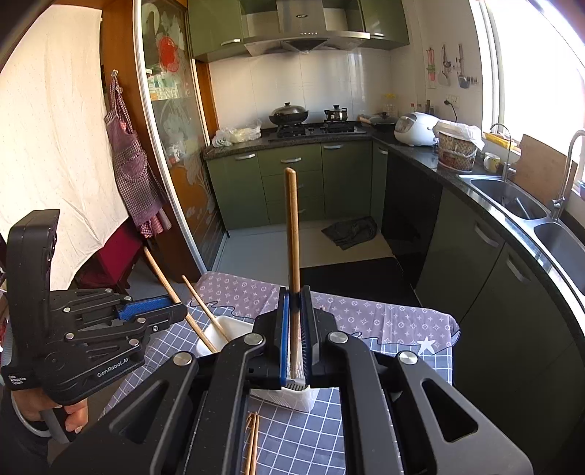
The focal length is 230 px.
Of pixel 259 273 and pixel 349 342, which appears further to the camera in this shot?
pixel 259 273

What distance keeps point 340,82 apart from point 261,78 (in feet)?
2.389

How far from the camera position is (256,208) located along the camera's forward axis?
1.833 m

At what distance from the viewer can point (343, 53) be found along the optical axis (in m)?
1.492

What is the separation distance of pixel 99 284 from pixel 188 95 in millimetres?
1432

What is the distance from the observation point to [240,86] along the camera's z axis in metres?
1.659

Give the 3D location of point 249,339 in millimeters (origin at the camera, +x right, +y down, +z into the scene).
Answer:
(-16, 38, 81)

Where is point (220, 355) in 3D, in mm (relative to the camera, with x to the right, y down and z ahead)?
(-25, 41, 71)

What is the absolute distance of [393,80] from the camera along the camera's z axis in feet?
5.150

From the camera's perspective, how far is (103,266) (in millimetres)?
935

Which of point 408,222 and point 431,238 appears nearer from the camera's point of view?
point 431,238

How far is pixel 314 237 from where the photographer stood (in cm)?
186.3

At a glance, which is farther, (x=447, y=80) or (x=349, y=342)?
(x=447, y=80)

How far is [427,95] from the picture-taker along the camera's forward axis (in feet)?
4.141

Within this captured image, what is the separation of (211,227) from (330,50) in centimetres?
190.4

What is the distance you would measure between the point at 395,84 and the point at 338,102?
611 millimetres

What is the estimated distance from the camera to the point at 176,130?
1.153m

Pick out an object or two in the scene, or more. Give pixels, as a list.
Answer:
- wooden chopstick (293, 227)
